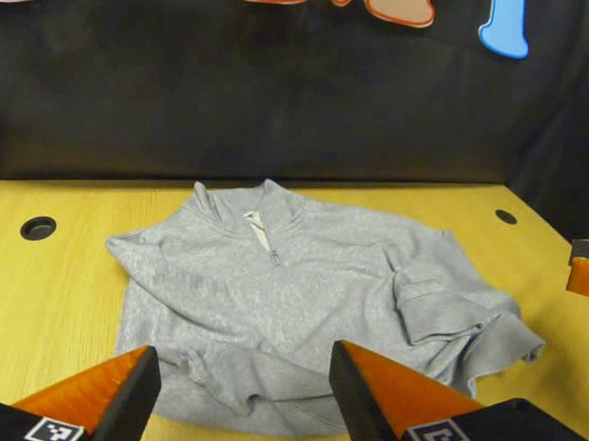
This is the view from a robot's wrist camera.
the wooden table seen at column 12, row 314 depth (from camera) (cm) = 26.5
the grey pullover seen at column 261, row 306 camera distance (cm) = 37.0
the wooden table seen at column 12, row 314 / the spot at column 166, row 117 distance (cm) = 36.3
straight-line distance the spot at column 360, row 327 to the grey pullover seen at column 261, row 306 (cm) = 11.4
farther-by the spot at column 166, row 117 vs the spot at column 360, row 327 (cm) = 8.5
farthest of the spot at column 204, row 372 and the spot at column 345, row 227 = spot at column 345, row 227
